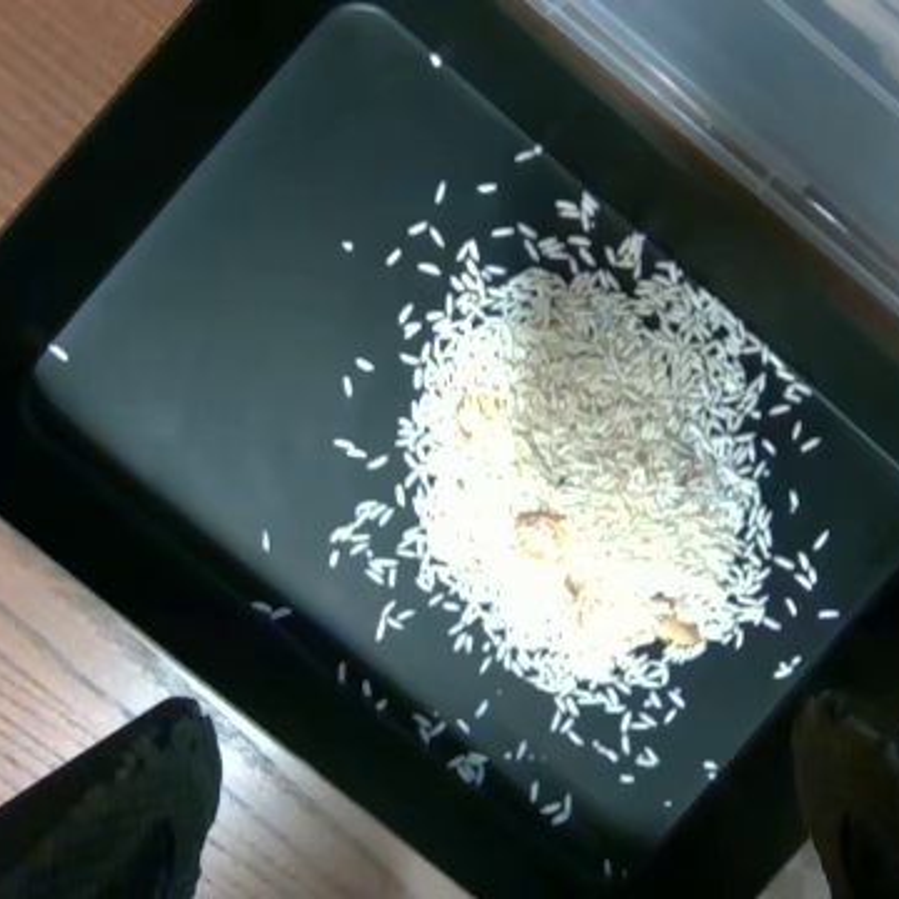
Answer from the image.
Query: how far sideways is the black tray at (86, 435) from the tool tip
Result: 0.126 m to the left
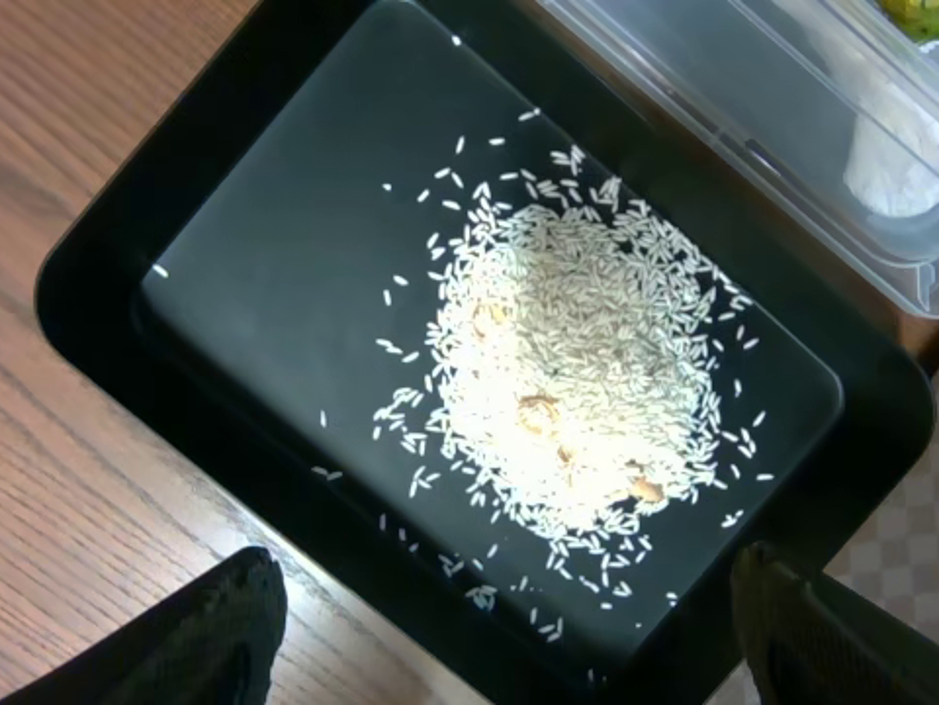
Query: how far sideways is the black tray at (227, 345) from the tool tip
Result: 0.107 m to the left
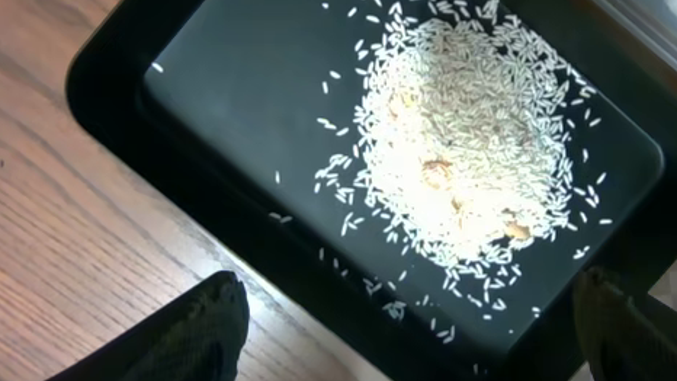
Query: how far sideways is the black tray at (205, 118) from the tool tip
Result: 0.106 m to the left
